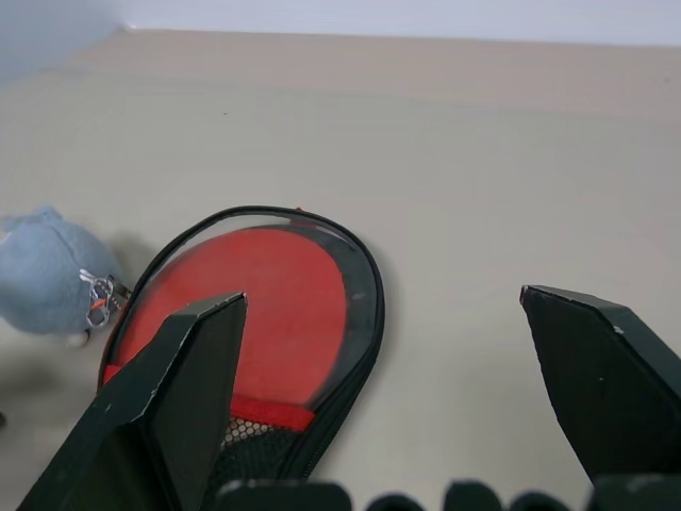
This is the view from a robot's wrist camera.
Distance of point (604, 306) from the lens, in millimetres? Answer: Estimated at 78 mm.
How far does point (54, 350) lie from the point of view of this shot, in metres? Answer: It's about 0.273 m away.
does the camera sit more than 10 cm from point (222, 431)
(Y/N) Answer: N
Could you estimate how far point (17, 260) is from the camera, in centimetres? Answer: That's 24.9 cm.
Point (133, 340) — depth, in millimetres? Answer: Roughly 260 mm.
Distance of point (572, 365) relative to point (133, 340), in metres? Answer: About 0.250 m.
